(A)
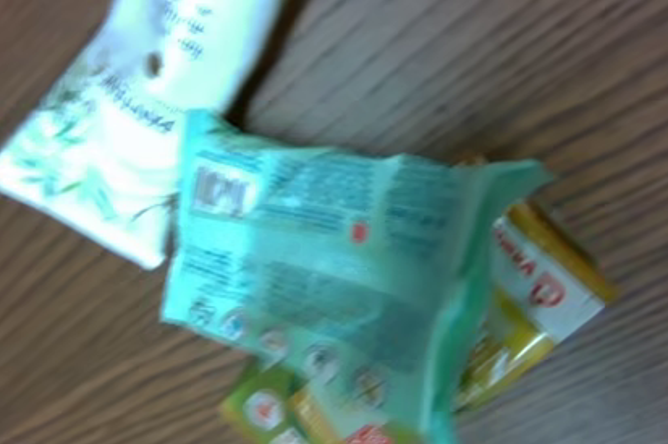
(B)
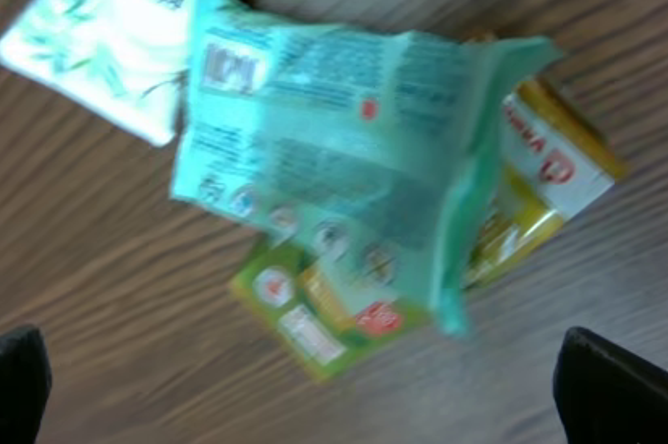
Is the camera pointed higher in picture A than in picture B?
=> yes
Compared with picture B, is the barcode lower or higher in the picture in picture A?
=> lower
